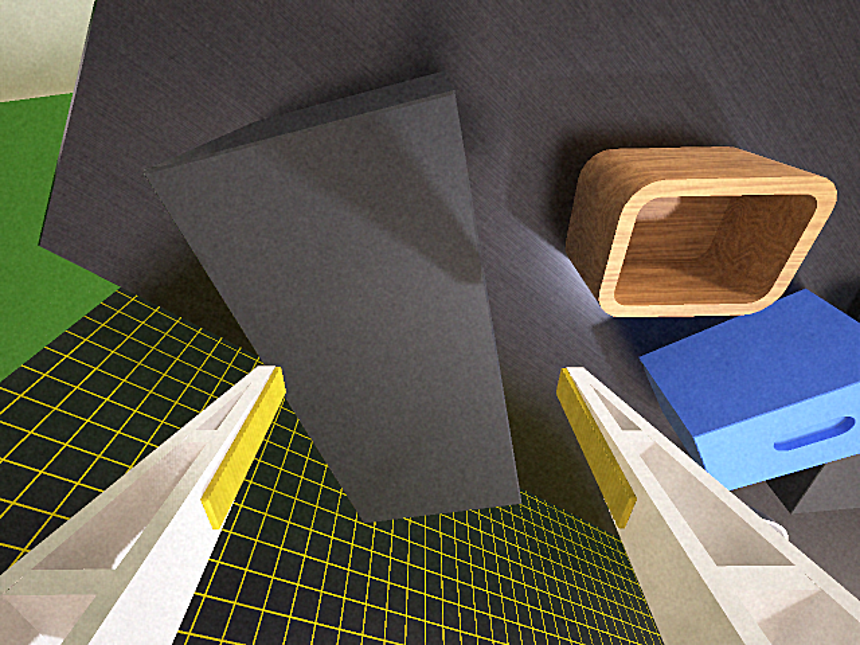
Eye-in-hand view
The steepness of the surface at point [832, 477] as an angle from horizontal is 0 degrees.
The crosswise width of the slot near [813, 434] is 1.7 cm.
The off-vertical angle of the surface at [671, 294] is 0 degrees.
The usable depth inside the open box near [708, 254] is 4.4 cm.
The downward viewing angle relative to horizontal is 55 degrees.
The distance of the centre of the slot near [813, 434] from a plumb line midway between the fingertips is 22.0 cm.
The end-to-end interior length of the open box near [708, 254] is 6.7 cm.
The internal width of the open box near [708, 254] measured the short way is 4.8 cm.
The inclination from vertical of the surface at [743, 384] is 0 degrees.
